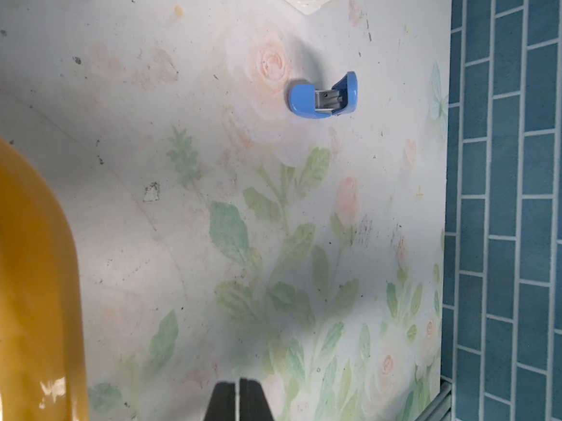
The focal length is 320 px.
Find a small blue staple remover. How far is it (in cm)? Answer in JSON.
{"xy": [312, 103], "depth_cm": 27.6}
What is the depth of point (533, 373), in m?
0.51
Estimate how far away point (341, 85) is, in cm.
26.5
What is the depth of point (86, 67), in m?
0.17
